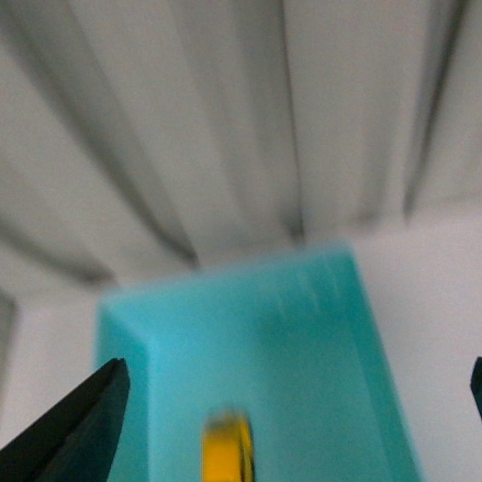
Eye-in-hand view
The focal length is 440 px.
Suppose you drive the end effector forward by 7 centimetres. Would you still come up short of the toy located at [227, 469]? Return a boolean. true
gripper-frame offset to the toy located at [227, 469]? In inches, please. left 1.2 inches / down 10.0 inches / forward 6.0 inches
